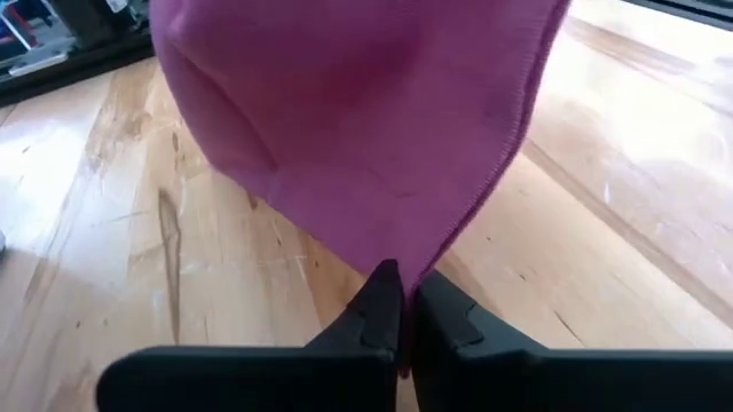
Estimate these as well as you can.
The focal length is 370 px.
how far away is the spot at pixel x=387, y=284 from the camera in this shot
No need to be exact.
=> 0.08m
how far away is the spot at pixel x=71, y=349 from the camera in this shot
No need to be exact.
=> 0.13m
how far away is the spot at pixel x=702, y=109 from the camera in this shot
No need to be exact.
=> 0.16m
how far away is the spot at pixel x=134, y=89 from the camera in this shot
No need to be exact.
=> 0.31m
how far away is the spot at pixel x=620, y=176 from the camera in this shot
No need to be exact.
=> 0.14m
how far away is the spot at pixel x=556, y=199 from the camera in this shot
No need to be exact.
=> 0.14m
